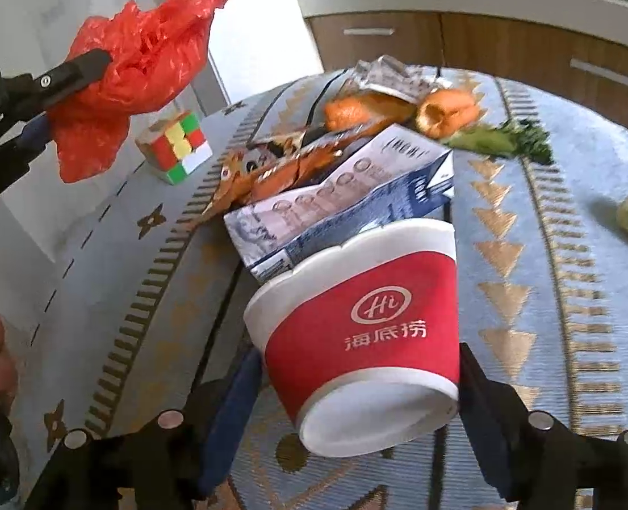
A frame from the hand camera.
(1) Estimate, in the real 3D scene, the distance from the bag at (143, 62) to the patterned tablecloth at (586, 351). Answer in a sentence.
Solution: The distance is about 255 millimeters.
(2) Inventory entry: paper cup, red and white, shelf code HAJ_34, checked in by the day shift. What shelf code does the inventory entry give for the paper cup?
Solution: HAJ_34
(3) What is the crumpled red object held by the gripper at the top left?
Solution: A plastic bag
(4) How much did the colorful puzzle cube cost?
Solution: The photo doesn't show what the cube cost, so I can't tell.
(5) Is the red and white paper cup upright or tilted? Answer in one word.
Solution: Tilted
